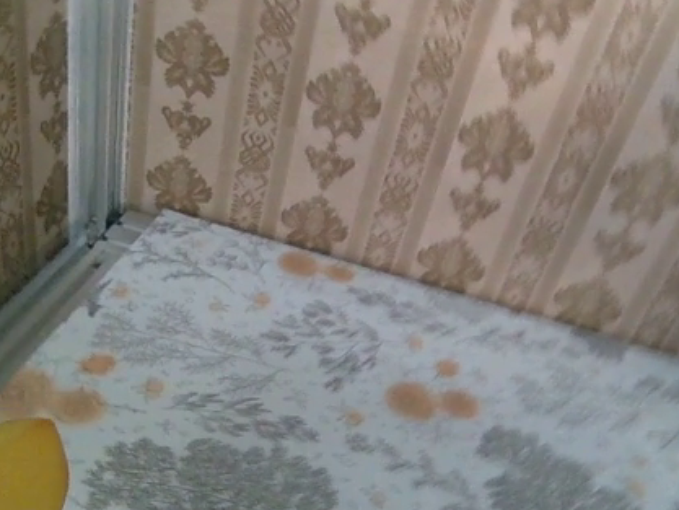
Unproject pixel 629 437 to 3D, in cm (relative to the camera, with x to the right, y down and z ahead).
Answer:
(24.1, 15.1, 52.4)

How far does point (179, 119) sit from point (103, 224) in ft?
0.436

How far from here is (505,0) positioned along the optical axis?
490 mm

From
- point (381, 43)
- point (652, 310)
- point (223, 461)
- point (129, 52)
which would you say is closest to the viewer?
point (223, 461)

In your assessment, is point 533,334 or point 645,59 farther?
point 533,334

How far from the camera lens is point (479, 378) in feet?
1.784

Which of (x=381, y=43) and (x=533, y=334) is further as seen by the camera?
(x=533, y=334)

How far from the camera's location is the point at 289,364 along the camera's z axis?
1.682 ft

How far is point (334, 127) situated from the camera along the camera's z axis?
0.579 metres

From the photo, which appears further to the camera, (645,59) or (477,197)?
(477,197)

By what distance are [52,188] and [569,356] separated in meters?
0.503

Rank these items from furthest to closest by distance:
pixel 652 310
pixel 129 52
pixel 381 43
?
pixel 652 310, pixel 129 52, pixel 381 43

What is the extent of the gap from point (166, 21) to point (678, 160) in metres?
0.464

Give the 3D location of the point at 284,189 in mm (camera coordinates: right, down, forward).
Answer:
(-54, -65, 624)

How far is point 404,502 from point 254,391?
134mm

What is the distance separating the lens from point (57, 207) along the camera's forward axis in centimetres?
60.9

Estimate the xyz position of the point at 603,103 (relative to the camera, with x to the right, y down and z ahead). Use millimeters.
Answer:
(223, -128, 518)

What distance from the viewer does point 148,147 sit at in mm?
628

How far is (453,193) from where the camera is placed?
590 millimetres

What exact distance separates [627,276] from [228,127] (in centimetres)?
40.7

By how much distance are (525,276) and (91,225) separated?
43.2 centimetres

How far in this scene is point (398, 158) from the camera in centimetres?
58.3

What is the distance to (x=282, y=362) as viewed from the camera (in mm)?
513
